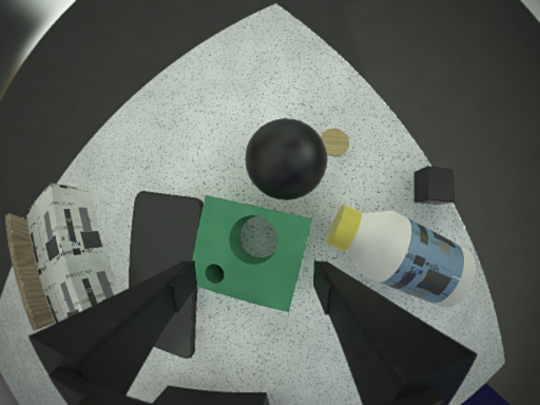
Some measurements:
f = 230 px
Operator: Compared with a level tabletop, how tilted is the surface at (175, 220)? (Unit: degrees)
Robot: 0 deg.
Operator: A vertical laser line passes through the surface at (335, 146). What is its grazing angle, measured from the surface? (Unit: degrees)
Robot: 90 deg.
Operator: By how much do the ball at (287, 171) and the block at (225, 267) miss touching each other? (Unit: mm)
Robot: 8 millimetres.
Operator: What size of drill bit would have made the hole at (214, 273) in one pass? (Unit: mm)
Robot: 15 millimetres.
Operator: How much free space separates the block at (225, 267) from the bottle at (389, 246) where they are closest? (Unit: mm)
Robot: 14 millimetres.
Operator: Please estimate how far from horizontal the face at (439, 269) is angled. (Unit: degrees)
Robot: 0 deg.
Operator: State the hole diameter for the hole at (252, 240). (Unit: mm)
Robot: 34 millimetres.
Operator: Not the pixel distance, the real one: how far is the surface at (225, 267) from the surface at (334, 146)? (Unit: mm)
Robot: 127 millimetres.
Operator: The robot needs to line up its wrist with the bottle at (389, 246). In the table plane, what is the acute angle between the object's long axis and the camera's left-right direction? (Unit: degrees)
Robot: 24 deg.
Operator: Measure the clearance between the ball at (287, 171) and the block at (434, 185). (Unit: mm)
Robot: 82 millimetres.
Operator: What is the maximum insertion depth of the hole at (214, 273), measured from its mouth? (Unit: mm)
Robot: 27 millimetres.
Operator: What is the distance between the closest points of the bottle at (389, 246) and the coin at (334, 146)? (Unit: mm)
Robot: 45 millimetres.
